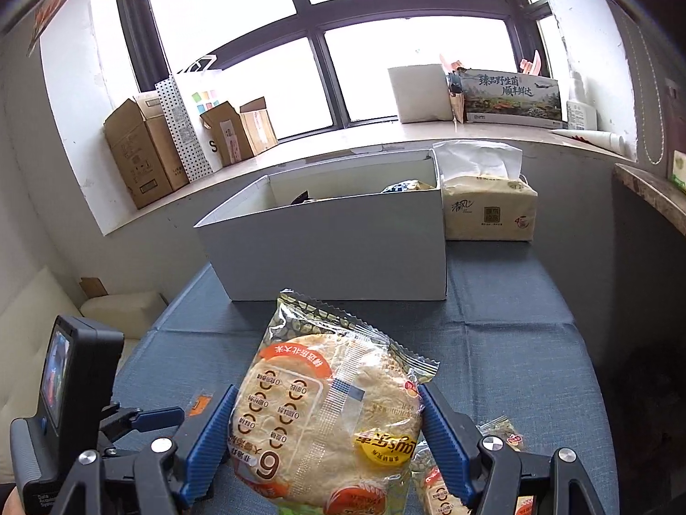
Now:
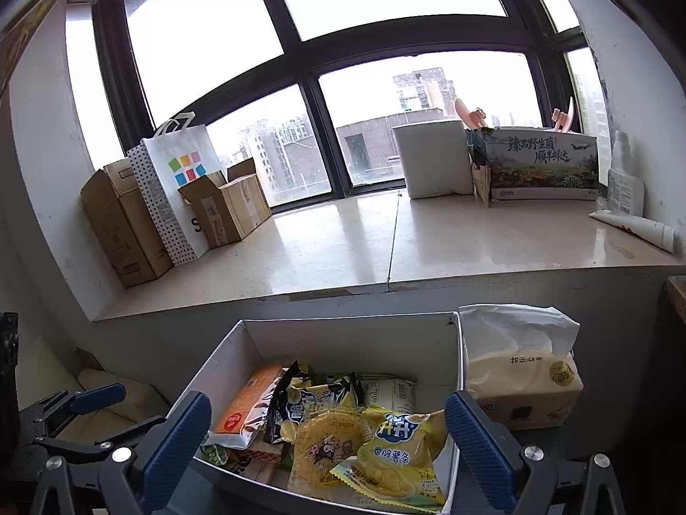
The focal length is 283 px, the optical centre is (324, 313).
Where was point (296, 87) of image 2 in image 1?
[305, 40]
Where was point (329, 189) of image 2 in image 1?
[330, 123]
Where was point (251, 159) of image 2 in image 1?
[262, 98]
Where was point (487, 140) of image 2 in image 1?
[462, 76]
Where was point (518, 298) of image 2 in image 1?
hidden
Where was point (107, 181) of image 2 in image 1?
[135, 108]
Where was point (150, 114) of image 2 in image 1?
[167, 61]
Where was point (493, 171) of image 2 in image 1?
[467, 99]
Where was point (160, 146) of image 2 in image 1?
[185, 80]
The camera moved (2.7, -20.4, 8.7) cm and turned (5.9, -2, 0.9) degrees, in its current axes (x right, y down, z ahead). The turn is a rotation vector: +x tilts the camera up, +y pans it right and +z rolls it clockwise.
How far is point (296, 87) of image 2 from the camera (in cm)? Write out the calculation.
Same point in image 1: (305, 40)
Lens distortion: too large to triangulate
Depth by eye ≈ 66.1 cm
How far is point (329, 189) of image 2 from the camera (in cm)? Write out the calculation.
Same point in image 1: (330, 123)
Lens distortion: too large to triangulate
Depth by eye ≈ 85.7 cm
